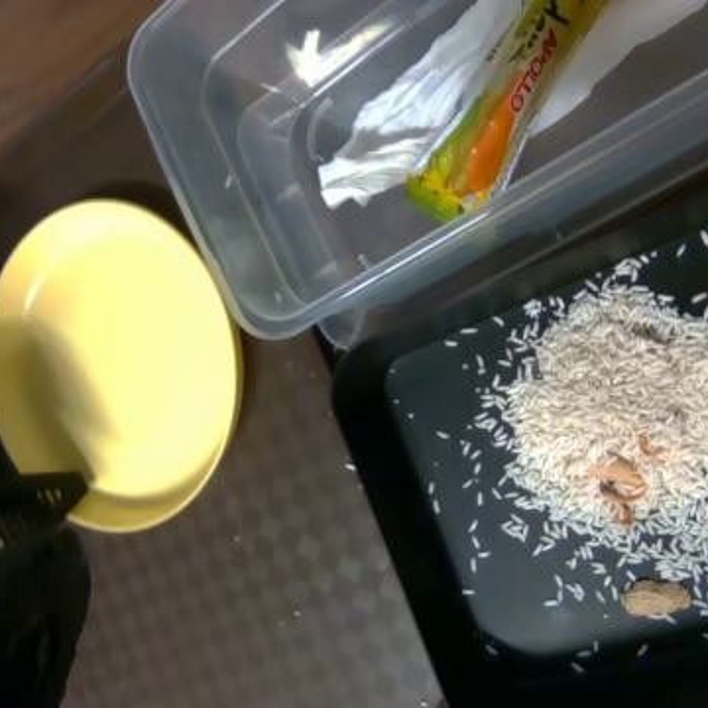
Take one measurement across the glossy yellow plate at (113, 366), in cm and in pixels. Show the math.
True size ≈ 18.8 cm
Edges: (41, 221), (177, 509)
Apparent size = √((177 − 41)² + (509 − 221)²) = 318 px
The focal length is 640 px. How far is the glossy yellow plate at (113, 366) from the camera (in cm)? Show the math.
Depth = focal length × true size / apparent size = 640 × 18.8 / 318 = 37.8 cm
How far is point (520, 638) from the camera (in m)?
0.298
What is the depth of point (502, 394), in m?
0.294
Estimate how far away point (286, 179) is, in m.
0.327
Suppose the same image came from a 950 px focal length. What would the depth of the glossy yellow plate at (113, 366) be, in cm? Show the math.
Depth = focal length × true size / apparent size = 950 × 18.8 / 318 = 56.2 cm
